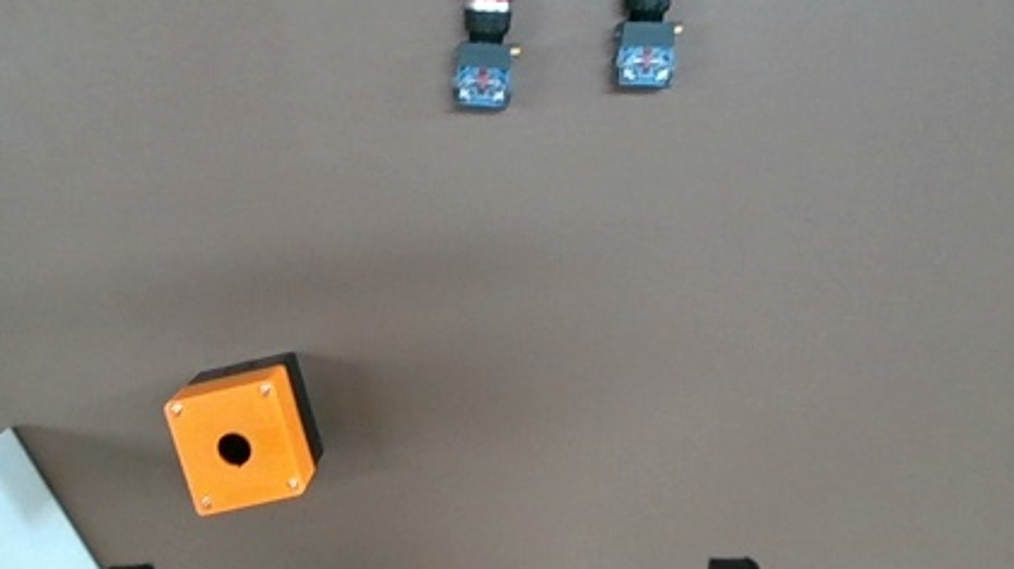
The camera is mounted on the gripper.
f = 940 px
Q: What's the orange box's width? Use a full sentence.
A: The physical width of the orange box comes out to 87 mm.
Q: The orange box is how far from the camera? Use a full sentence.
A: The estimated depth of the orange box from the camera is 582 mm.
